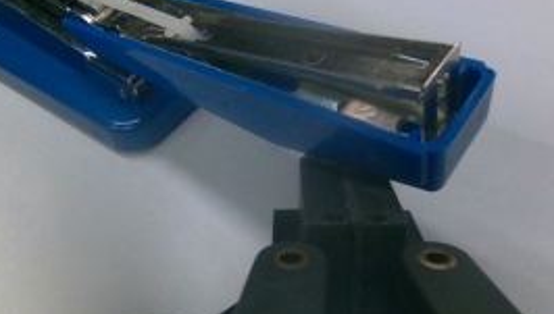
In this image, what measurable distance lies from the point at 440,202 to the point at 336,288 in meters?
0.061

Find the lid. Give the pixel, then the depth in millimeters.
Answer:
(438, 121), 76 millimeters

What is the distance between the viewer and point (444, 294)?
60 mm

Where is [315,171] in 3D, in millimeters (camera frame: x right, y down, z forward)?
(8, 3, 90)

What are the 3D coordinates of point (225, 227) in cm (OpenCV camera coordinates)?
(-1.4, 1.9, 12.4)

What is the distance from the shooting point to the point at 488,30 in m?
0.162

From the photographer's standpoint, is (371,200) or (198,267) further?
(198,267)

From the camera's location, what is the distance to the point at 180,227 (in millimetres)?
125

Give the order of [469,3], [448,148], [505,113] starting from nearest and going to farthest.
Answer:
[448,148], [505,113], [469,3]

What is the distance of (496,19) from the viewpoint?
165 mm

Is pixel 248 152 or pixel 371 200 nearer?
pixel 371 200

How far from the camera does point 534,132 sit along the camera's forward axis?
0.442 ft

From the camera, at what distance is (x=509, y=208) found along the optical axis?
0.121m

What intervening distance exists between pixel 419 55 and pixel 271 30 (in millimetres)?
31

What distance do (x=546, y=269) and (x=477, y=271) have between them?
0.198 feet

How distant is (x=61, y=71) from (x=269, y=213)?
83mm

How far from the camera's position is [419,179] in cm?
7.5

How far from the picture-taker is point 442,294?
0.197ft
